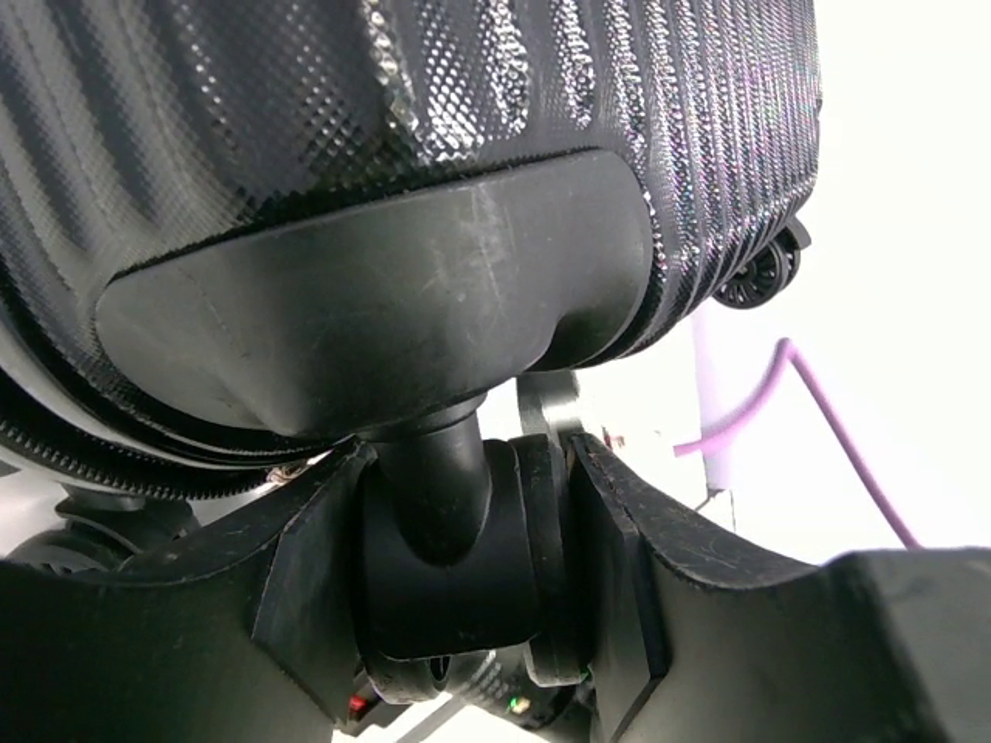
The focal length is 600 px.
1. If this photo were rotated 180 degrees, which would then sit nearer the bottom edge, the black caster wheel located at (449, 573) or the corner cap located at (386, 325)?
the corner cap
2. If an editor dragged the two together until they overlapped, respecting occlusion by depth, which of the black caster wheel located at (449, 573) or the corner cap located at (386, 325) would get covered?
the black caster wheel
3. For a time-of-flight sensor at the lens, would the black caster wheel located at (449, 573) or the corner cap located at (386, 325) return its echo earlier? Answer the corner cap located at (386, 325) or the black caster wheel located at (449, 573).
the corner cap
